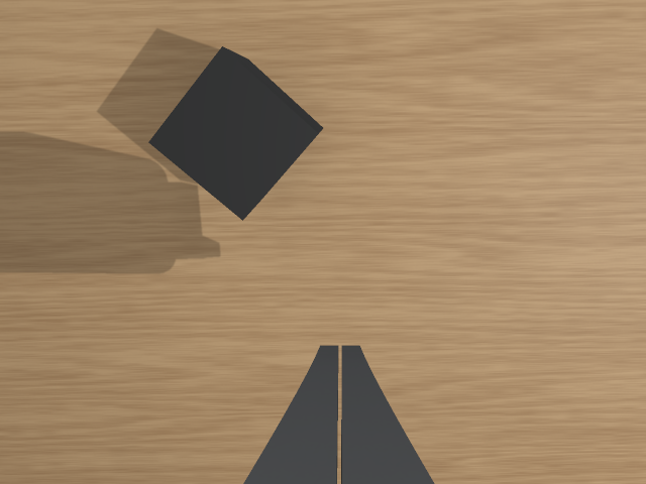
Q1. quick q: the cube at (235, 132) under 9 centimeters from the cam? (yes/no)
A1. no

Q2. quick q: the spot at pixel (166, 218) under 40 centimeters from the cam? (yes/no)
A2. yes

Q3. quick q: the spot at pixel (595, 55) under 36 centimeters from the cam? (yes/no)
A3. yes

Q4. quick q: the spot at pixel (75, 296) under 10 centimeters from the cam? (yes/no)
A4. no

